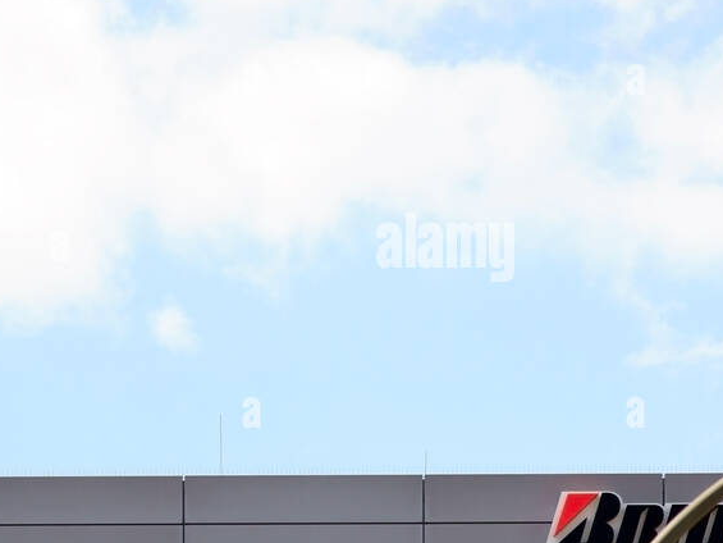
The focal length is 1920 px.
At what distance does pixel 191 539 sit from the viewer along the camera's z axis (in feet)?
88.1

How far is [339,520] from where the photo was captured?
87.7 feet

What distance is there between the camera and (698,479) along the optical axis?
1040 inches

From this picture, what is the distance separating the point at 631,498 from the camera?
2659 centimetres

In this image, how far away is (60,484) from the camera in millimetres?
27081

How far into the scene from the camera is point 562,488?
26710 mm

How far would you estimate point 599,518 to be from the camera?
26.5 m

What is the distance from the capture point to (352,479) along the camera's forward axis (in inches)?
1054

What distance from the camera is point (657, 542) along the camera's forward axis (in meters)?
16.6
